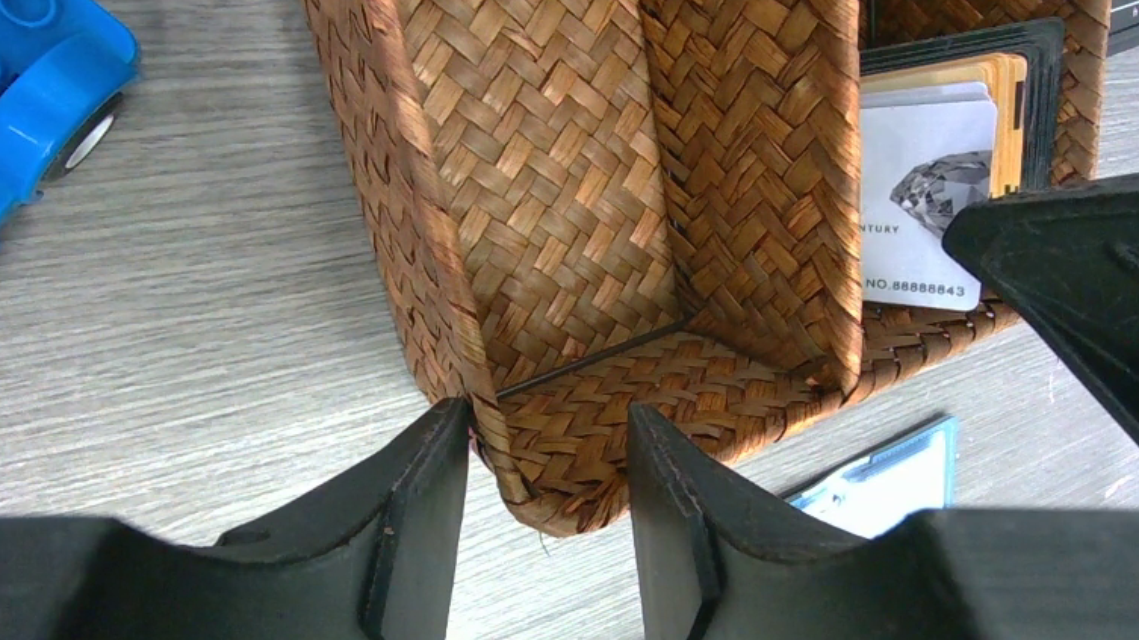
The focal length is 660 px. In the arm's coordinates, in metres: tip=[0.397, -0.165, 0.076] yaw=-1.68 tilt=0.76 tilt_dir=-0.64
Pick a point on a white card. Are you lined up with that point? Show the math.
White card: at (921, 138)
Going straight down, the gripper lands at: (460, 351)
Offset right in the image ≈ 0.114 m
Offset up in the image ≈ 0.063 m
Image right, in the arm's axes = (cos(yaw), sin(yaw)) = (cos(-1.68), sin(-1.68)) = (-0.109, -0.994)
Image up, in the arm's axes = (-sin(yaw), cos(yaw)) = (0.994, -0.109)
Move = offset right * image right + offset up * image up = 0.114 * (-0.109, -0.994) + 0.063 * (0.994, -0.109) = (0.050, -0.120) m
New position = tip + move = (0.397, -0.165) + (0.050, -0.120) = (0.447, -0.285) m
Distance to move = sqrt(0.050^2 + (-0.120)^2) = 0.130 m
Lined up (within 0.02 m)? 0.130 >= 0.02, so no
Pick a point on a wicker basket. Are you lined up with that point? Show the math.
Wicker basket: at (596, 115)
Going straight down, the gripper lands at: (460, 351)
Offset right in the image ≈ 0.044 m
Offset up in the image ≈ 0.070 m
Image right, in the arm's axes = (cos(yaw), sin(yaw)) = (cos(-1.68), sin(-1.68)) = (-0.109, -0.994)
Image up, in the arm's axes = (-sin(yaw), cos(yaw)) = (0.994, -0.109)
Move = offset right * image right + offset up * image up = 0.044 * (-0.109, -0.994) + 0.070 * (0.994, -0.109) = (0.065, -0.051) m
New position = tip + move = (0.397, -0.165) + (0.065, -0.051) = (0.462, -0.216) m
Distance to move = sqrt(0.065^2 + (-0.051)^2) = 0.083 m
Lined up (within 0.02 m)? 0.083 >= 0.02, so no
